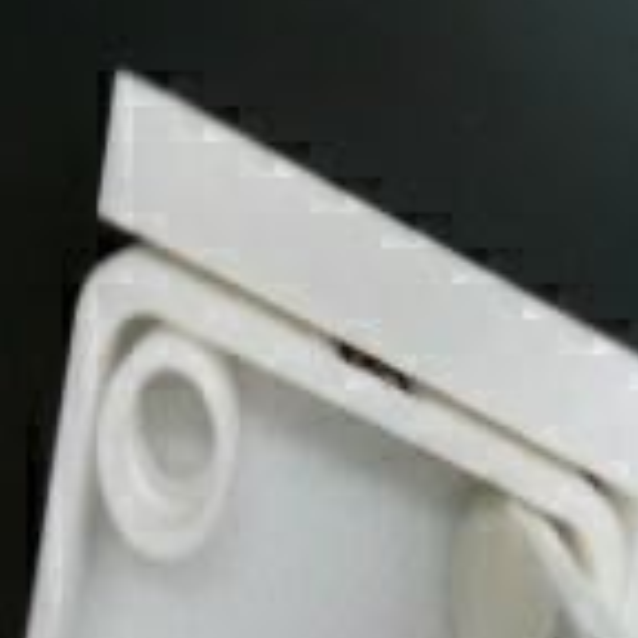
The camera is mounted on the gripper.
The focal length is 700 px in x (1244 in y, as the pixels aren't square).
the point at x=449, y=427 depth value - 0.18 meters
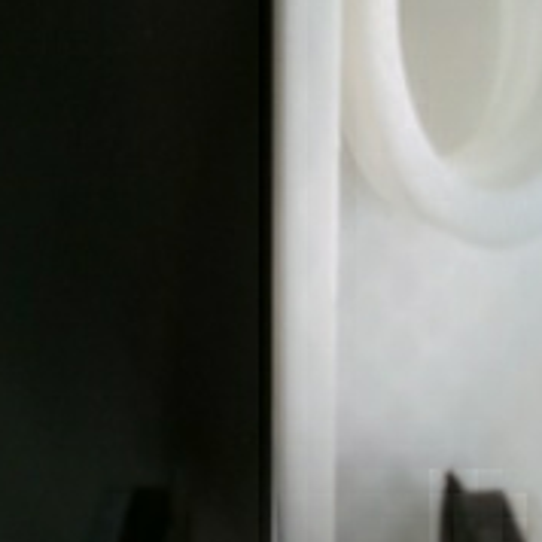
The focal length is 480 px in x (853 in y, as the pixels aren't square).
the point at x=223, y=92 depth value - 0.09 meters
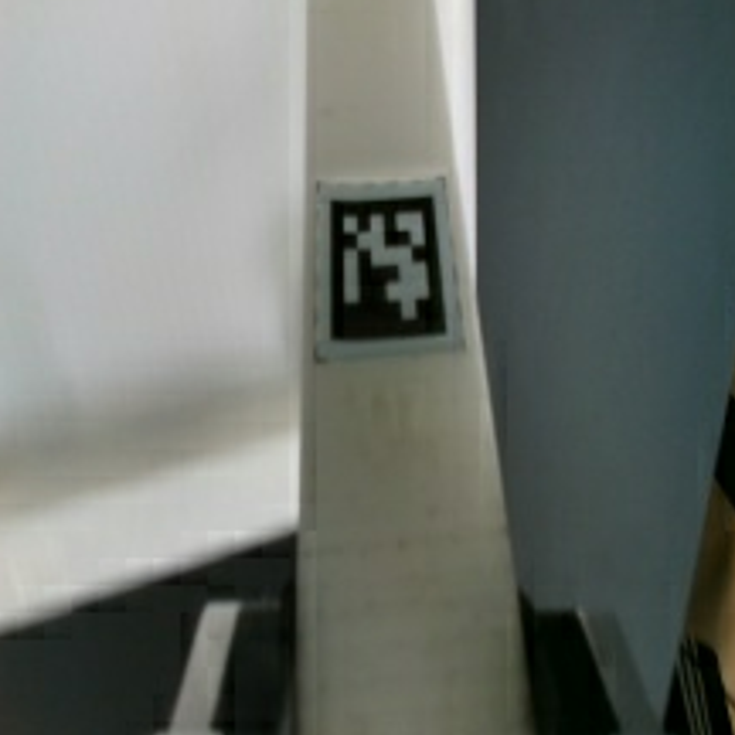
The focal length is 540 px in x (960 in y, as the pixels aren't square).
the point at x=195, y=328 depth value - 0.23 meters
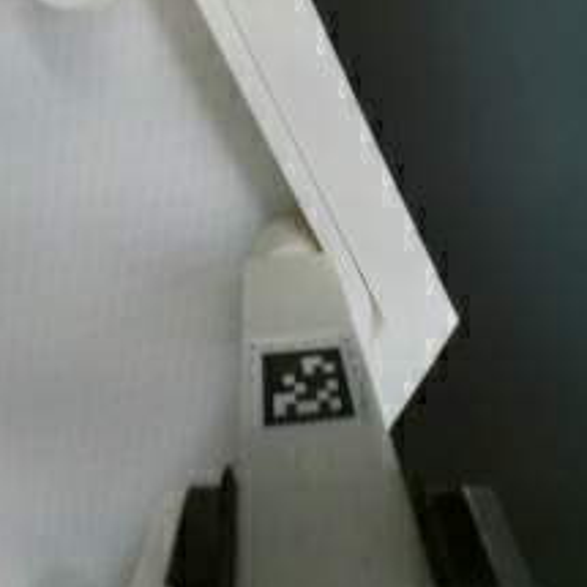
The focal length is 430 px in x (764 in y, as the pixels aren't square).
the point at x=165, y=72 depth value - 0.16 meters
